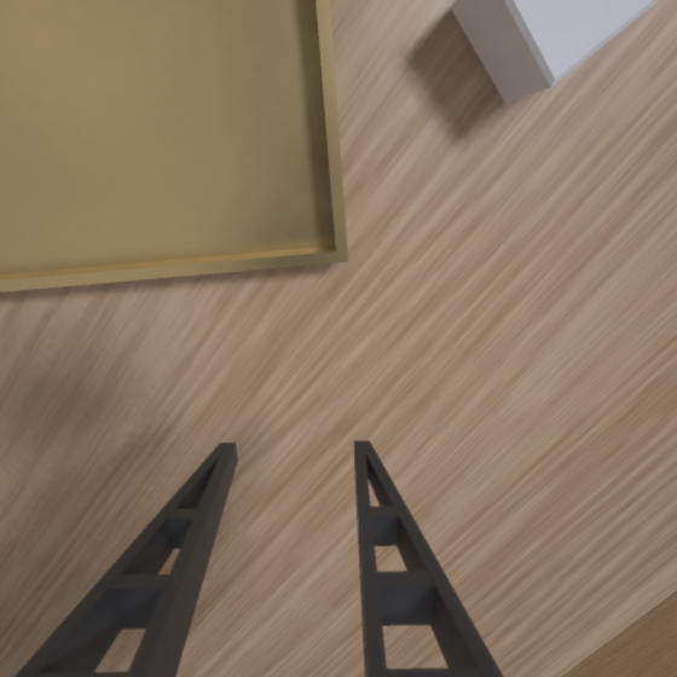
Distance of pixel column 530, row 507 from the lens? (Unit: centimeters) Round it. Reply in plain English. From the viewpoint of this photo, pixel column 530, row 507 is 18 centimeters away.
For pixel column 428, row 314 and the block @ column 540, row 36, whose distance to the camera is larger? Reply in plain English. Measured from the camera, the farther of pixel column 428, row 314 and the block @ column 540, row 36 is pixel column 428, row 314.
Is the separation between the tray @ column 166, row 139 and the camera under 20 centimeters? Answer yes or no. Yes
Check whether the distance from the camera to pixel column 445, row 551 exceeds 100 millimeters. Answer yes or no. Yes
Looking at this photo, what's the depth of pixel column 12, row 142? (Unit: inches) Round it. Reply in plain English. The distance from the camera to pixel column 12, row 142 is 5 inches.
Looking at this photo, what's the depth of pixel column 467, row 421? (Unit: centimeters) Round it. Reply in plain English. The depth of pixel column 467, row 421 is 17 centimeters.
